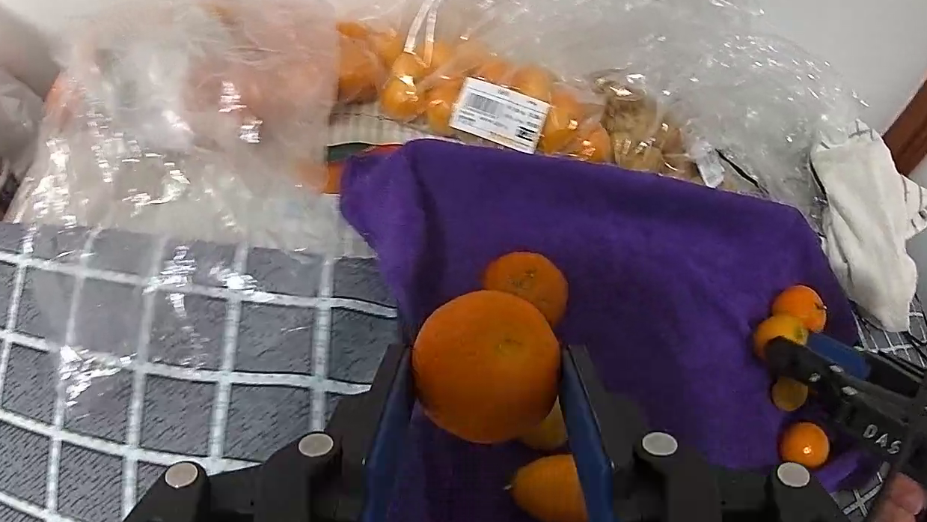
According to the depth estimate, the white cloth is 12.5in from the camera.
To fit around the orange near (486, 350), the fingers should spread 1.4in.
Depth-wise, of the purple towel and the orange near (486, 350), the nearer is the orange.
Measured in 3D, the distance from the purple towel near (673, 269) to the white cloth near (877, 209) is 10.2in.
